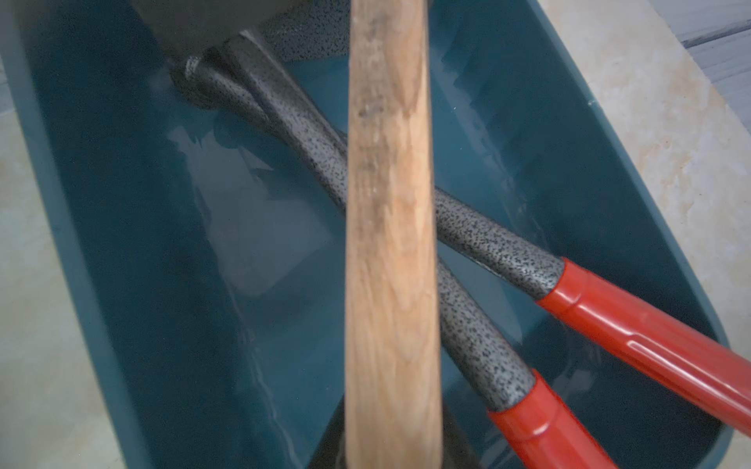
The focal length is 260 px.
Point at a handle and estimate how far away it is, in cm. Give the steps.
Position in the image: (671, 352)
Opposite edges: (642, 371), (674, 318)
Span in pixels = sqrt((674 - 642)**2 + (371 - 318)**2) = 62 px
Physical span ~ 2.5 cm
Depth = focal length * physical span / span in pixels = 260 * 2.5 / 62 = 10.5 cm
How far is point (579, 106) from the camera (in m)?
0.147
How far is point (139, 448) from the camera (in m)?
0.087
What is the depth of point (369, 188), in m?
0.061
